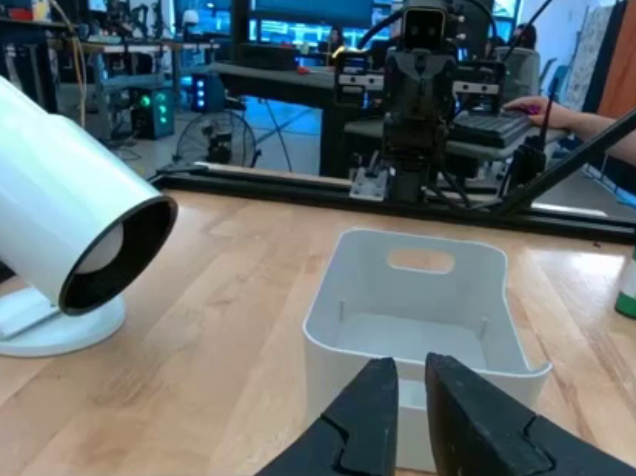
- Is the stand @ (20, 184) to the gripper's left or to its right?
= left
